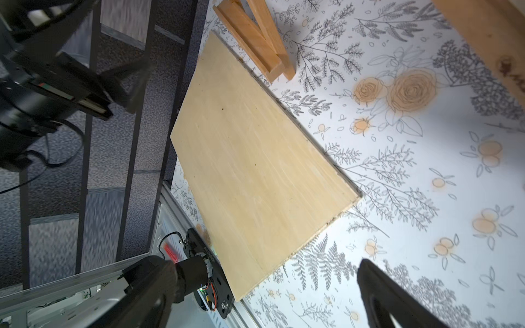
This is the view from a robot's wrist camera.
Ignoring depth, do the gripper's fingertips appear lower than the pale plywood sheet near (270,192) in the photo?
yes

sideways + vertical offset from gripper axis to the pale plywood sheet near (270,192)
0.3 inches right, 3.2 inches down

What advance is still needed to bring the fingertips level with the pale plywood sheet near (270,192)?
7.4 inches

